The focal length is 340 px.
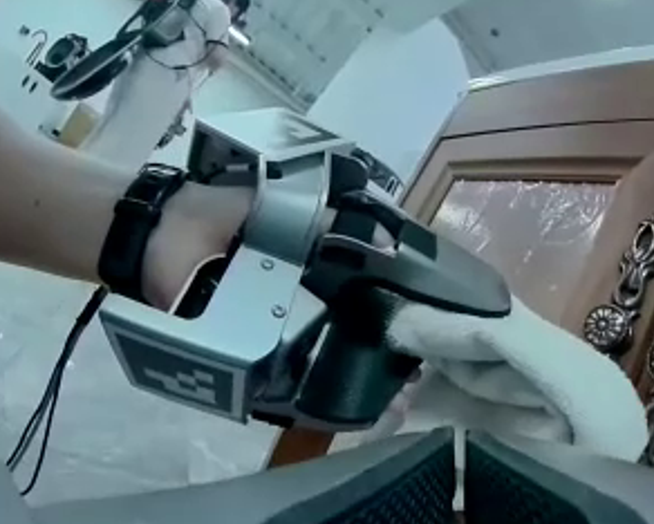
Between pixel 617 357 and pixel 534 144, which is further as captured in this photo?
pixel 534 144

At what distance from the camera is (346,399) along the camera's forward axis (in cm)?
15.4

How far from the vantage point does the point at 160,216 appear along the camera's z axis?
150 millimetres

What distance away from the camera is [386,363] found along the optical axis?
0.531 ft

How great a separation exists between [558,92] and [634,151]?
10.9cm

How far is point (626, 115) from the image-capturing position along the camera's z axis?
15.7 cm

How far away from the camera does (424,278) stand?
14.8 cm

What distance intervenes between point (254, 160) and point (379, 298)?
0.278ft

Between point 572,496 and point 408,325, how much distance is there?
0.346 feet

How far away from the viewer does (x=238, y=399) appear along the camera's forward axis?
11.9 cm

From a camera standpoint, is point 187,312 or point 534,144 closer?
point 187,312

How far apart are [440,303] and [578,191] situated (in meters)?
0.138

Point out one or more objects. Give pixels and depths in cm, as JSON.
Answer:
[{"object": "handles", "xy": [610, 328], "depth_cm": 11.0}]

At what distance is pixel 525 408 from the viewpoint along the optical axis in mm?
118

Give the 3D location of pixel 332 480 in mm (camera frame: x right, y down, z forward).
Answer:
(-2, 53, 76)

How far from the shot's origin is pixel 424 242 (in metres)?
0.156

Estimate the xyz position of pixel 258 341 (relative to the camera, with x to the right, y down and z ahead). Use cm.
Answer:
(-2.3, 2.6, 11.5)

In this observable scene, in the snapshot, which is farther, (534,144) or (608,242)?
(534,144)
